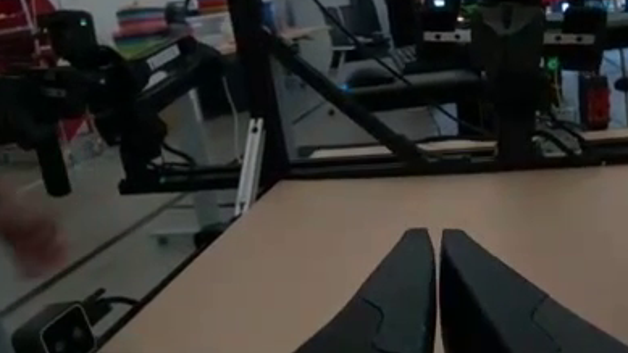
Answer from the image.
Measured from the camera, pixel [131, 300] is 525 mm away.
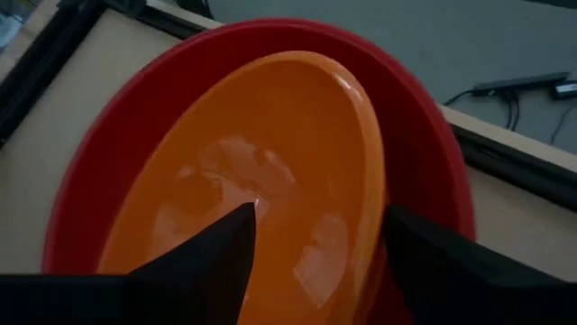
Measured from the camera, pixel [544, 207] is 203 mm away.
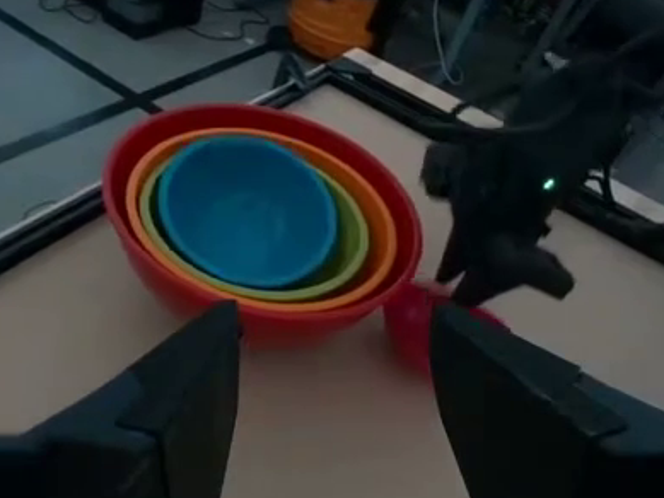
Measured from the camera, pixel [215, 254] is 467 mm away.
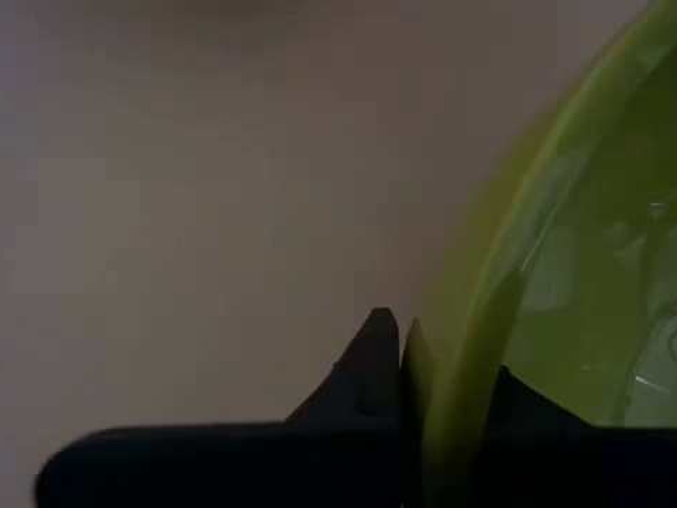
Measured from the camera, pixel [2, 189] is 212 mm away.
